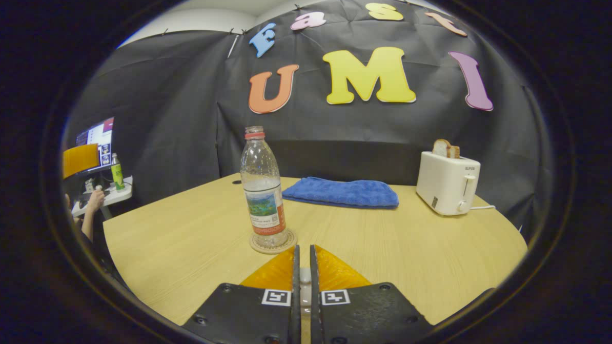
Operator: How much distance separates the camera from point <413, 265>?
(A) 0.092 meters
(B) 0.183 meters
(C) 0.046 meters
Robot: (B) 0.183 meters
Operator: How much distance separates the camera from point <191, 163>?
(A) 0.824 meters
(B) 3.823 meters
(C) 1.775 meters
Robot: (A) 0.824 meters
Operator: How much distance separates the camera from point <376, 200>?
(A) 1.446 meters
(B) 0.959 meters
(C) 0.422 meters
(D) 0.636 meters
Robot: (C) 0.422 meters
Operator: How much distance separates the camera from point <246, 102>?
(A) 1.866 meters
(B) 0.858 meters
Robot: (B) 0.858 meters
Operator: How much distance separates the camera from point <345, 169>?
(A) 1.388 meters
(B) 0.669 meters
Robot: (B) 0.669 meters
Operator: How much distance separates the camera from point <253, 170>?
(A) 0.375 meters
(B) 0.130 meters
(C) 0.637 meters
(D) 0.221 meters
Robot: (D) 0.221 meters
